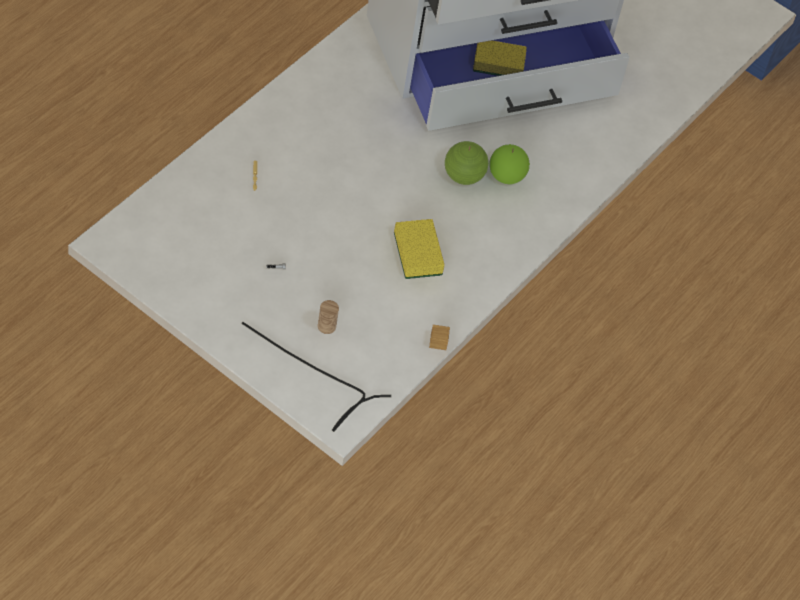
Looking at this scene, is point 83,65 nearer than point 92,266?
No

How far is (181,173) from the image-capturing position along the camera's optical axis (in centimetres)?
372.6

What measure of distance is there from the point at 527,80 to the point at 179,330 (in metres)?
0.842

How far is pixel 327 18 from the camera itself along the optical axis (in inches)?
207.41

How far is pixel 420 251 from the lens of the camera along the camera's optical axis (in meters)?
3.641

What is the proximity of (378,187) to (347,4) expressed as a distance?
165.4 cm

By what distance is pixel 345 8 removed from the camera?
529.6 cm

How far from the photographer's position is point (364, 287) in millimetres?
3620

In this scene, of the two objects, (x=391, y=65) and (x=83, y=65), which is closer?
(x=391, y=65)

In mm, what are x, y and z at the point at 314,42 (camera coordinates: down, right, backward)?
(-675, -224, -5214)

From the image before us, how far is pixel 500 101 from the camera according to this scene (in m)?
3.833

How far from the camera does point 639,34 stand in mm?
4064

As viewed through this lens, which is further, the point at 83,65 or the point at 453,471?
the point at 83,65

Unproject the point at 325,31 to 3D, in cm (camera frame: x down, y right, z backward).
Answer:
(-70.8, -19.6, -524.0)

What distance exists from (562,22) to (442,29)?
0.841 feet

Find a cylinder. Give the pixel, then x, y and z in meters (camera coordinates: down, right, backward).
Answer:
[328, 317], at (0.031, -0.126, -3.509)

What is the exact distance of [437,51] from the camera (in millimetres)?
3956

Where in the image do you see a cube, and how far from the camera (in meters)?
(439, 337), 3.535 meters

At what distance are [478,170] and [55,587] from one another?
4.341ft
